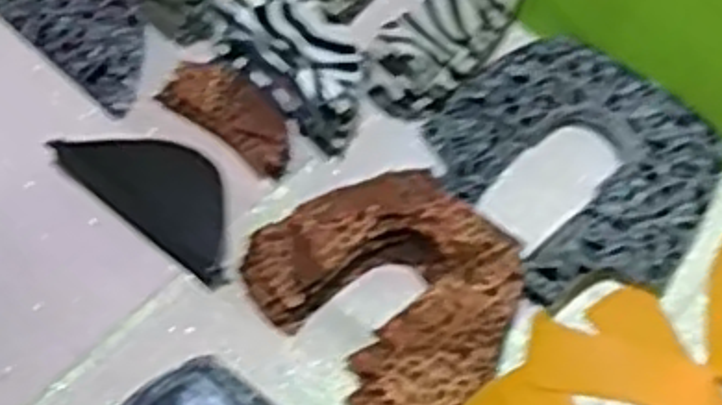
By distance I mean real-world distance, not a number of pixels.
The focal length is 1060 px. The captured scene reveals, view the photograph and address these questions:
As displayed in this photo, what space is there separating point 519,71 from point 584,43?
0.05 meters

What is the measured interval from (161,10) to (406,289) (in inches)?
12.02

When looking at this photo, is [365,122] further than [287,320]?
Yes

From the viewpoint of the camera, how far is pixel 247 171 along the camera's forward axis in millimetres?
756

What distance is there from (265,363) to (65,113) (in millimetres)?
255

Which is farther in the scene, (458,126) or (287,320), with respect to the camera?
(458,126)

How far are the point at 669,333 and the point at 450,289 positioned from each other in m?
0.15

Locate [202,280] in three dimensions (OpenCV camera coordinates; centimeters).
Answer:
(-10.6, 5.2, 71.0)

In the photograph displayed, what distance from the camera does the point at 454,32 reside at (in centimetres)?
77.4

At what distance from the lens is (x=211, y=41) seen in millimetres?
819

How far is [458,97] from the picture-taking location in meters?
0.78

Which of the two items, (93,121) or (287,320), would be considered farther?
(93,121)

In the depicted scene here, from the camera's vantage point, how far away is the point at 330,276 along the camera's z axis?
0.69 metres

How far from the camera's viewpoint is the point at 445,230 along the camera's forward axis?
0.69 m

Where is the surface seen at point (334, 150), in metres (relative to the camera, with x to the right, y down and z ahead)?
(-0.020, -0.037, 0.771)

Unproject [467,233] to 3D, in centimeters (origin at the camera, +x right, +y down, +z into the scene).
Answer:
(6.9, 2.1, 68.8)

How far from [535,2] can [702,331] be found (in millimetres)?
278

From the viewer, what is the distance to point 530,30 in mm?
829

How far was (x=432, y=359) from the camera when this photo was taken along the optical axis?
0.66m

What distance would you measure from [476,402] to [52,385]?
271 mm

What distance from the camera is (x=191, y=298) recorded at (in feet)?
2.31
